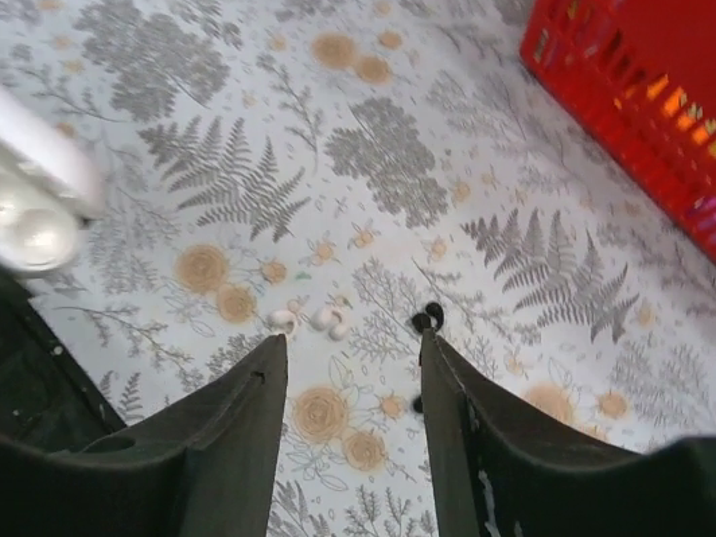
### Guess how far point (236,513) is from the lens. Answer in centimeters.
Its depth is about 8.3 cm.

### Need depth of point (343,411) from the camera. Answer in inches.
Somewhere near 15.5 in.

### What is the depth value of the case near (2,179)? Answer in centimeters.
Maybe 14.8 cm.

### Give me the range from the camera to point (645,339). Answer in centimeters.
42.6 cm.

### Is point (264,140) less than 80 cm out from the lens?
yes

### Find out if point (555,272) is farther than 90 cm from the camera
no

